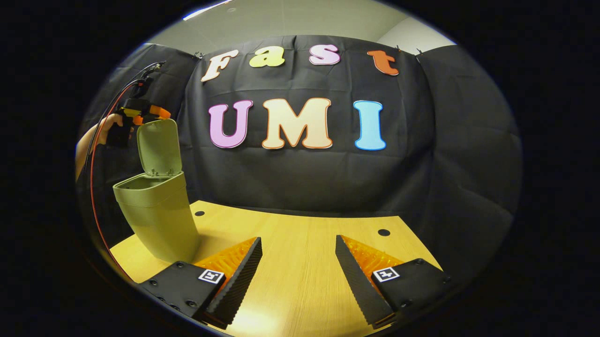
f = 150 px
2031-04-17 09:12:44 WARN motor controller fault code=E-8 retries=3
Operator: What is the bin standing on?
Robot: It's standing on a light wooden table.
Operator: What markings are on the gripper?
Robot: Black-and-white square tags.
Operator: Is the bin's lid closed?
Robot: No, the lid is open.
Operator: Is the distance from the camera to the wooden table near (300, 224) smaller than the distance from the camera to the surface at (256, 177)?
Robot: yes
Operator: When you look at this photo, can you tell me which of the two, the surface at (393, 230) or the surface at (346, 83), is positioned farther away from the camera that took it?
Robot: surface at (346, 83)
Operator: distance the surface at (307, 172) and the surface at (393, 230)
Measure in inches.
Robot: 20.6
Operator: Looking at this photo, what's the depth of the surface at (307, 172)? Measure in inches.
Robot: 30.9
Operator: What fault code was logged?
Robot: The logged fault code was E-8.
